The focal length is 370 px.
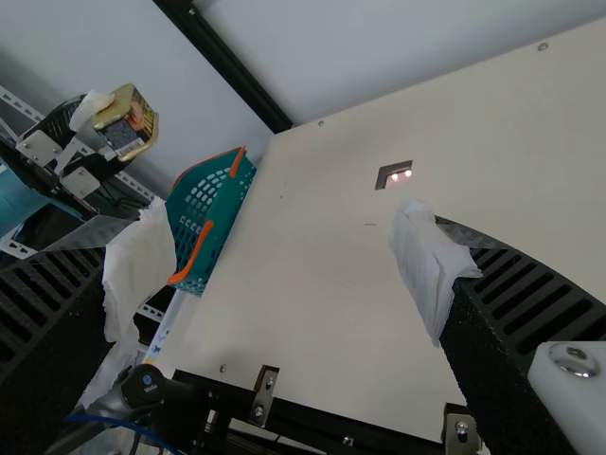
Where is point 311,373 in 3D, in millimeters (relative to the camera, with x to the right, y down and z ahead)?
(12, 202, 515)

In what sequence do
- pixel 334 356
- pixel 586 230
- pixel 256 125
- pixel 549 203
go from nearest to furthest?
1. pixel 586 230
2. pixel 549 203
3. pixel 334 356
4. pixel 256 125

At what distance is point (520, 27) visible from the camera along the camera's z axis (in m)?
0.612

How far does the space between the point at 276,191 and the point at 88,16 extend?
2.018 ft

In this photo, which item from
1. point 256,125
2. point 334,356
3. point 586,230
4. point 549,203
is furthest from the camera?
point 256,125

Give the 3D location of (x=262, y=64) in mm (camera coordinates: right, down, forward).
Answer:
(-93, -367, 840)

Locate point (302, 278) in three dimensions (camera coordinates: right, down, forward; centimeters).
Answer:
(-0.2, 8.5, 62.5)

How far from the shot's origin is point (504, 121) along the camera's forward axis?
54.4 centimetres

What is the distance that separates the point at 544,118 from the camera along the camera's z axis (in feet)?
1.657

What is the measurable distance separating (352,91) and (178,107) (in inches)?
20.37

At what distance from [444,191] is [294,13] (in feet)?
1.504

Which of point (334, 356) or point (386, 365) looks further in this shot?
point (334, 356)

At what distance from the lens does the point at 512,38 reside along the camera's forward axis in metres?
0.627

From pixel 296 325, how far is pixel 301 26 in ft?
1.879

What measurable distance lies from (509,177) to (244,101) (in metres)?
0.634

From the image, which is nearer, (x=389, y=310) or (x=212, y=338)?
(x=389, y=310)

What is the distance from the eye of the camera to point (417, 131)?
0.647 m

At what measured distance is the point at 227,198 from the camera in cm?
85.1

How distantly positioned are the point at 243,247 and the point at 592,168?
591 millimetres

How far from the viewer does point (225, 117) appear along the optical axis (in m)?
1.022

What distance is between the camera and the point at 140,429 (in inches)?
19.94

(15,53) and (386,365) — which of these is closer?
(386,365)

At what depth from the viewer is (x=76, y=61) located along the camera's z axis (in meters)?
1.013
